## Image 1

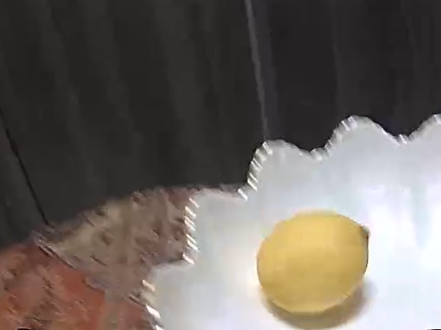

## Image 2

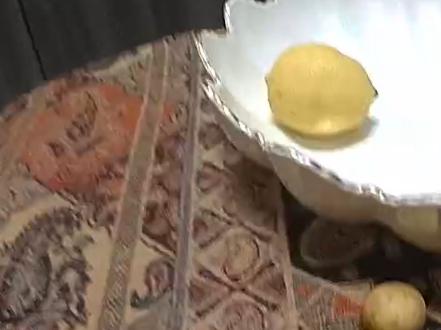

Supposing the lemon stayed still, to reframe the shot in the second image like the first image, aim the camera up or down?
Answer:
Up.
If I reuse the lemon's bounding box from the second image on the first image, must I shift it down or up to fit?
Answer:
Down.
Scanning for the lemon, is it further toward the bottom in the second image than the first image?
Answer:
No.
